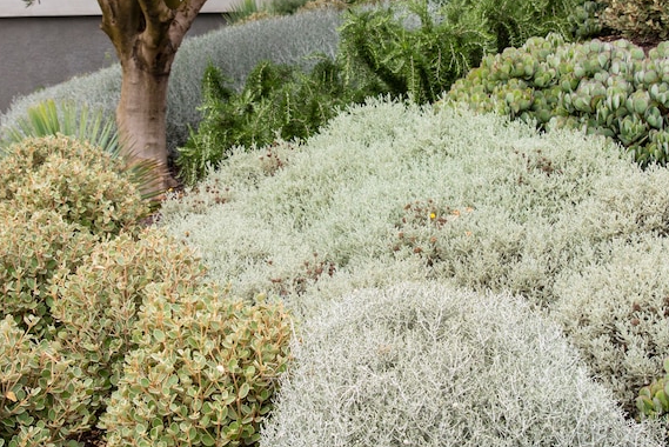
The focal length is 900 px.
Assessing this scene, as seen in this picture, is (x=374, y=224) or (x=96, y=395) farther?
(x=374, y=224)

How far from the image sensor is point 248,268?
4.10 m

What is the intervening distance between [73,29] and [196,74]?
5.15 meters

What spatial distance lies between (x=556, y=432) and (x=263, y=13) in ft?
31.2

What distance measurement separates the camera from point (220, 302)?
9.70 ft

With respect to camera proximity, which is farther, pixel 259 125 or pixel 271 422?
pixel 259 125

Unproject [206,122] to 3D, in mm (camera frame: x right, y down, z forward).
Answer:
(-881, -694, 6283)

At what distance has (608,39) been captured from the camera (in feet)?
22.9

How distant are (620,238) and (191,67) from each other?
5.50m

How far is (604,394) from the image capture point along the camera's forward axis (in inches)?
99.2

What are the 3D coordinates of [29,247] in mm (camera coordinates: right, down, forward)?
(-1250, 99, 3793)

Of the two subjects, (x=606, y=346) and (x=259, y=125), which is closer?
(x=606, y=346)

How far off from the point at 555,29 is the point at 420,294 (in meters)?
4.18

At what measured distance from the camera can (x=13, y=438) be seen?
2651mm

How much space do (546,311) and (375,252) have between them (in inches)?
35.3

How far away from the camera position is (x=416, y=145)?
15.9ft

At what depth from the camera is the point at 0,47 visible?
498 inches

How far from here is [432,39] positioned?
5978mm

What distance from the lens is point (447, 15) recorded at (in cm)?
651

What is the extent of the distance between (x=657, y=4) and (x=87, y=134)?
429 cm

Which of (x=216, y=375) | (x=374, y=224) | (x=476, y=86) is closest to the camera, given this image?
(x=216, y=375)

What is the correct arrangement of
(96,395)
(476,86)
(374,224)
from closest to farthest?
1. (96,395)
2. (374,224)
3. (476,86)

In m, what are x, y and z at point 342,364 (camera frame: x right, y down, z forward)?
(0.02, 0.40, 2.56)
